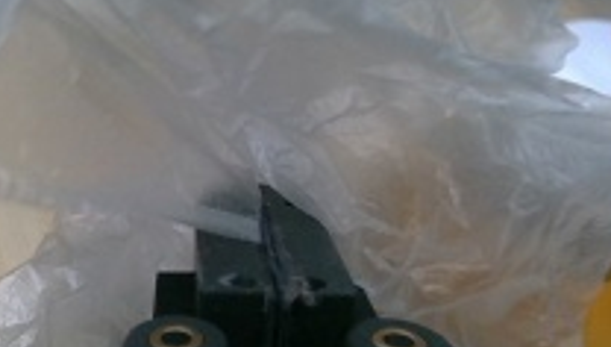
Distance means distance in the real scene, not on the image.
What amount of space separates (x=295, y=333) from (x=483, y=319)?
0.06m

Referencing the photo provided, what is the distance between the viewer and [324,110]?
4.74 inches

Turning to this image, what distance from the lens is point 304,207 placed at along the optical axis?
116 millimetres

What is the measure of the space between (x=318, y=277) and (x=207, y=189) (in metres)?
0.05

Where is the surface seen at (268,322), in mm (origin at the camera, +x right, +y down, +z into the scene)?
(-5, 18, 80)

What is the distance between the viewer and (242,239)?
3.77 inches

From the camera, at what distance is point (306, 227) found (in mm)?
96

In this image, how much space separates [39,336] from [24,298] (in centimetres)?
1.5

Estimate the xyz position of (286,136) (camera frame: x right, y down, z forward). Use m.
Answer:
(-0.004, -0.007, 0.121)

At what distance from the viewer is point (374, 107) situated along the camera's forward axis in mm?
117

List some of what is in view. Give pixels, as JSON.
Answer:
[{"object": "bag", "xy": [224, 27]}]

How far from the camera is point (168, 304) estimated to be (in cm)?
8.8

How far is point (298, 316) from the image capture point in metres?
0.08

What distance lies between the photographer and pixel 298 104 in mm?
122
